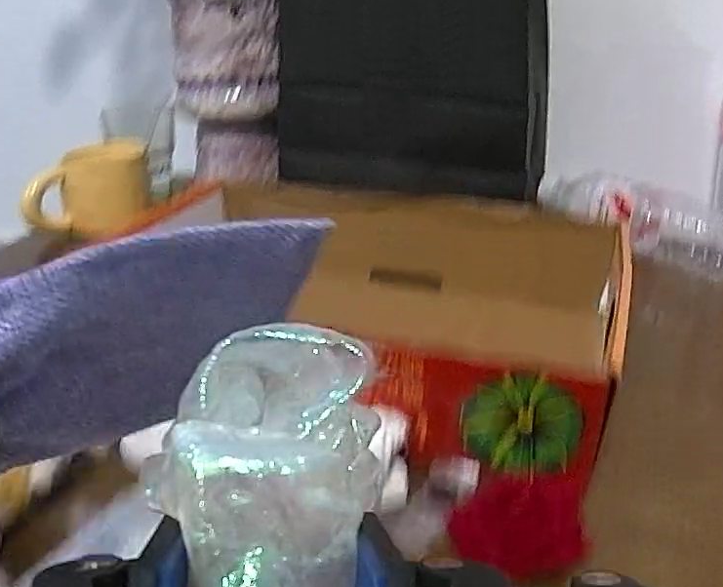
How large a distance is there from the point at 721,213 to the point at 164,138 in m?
0.59

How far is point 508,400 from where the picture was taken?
1.078ft

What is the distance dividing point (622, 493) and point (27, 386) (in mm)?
284

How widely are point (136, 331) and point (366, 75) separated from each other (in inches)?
20.28

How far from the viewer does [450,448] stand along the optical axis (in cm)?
35.1

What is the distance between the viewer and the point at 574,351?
478 millimetres

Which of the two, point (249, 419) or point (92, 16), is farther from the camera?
point (92, 16)

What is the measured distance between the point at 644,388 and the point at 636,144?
35.7cm

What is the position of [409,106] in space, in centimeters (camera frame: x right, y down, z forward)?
(4.7, -17.6, 67.1)

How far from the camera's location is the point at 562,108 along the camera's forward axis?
72.3 cm

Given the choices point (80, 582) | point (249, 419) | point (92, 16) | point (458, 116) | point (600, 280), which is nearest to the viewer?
point (80, 582)

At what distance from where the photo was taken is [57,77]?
3.283 feet

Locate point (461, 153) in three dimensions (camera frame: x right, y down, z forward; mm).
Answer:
(95, -130, 664)

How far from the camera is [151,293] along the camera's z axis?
0.22 m

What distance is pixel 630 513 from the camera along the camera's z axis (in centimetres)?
32.9

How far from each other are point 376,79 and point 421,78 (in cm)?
4.5

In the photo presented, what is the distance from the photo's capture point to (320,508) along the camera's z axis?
0.12 metres

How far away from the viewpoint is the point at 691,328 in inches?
20.26

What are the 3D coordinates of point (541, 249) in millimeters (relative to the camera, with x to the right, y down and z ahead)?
(134, -34, 530)

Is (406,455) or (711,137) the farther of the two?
(711,137)

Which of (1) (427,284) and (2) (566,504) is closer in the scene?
(2) (566,504)

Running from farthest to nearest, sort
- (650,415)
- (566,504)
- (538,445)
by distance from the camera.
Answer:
(650,415) → (538,445) → (566,504)

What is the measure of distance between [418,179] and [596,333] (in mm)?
260
